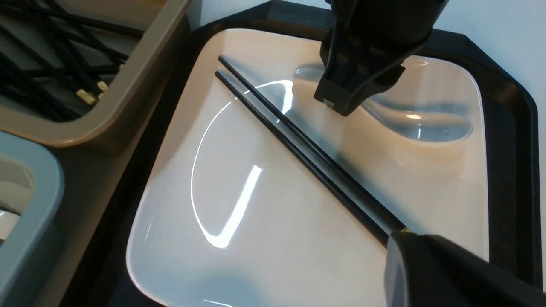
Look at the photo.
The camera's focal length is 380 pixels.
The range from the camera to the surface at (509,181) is 29.3 centimetres.
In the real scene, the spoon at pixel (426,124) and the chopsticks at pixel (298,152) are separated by 10.7 centimetres, point to point.
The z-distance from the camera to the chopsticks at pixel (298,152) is 29.8 centimetres.
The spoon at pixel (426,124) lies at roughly 31.1 centimetres from the camera.
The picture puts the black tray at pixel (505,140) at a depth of 30.7 centimetres.
